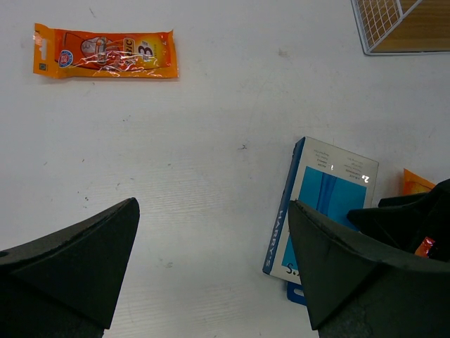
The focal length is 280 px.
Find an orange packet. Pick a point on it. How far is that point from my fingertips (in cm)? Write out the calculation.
Where the fingertips would meet: at (214, 204), depth ≈ 14.9 cm
Orange packet: at (65, 53), depth ≈ 36.5 cm
Forward = object depth - fingertip depth = 36.5 - 14.9 = 21.6 cm
Right of the fingertips ≈ -20.7 cm
Down from the fingertips ≈ -17.6 cm
Total distance = sqrt(forward^2 + right^2 + down^2) = sqrt(21.6^2 + (-20.7)^2 + (-17.6)^2) = 34.7 cm
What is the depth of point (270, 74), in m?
0.426
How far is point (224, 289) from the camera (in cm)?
35.2
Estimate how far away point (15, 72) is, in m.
0.373
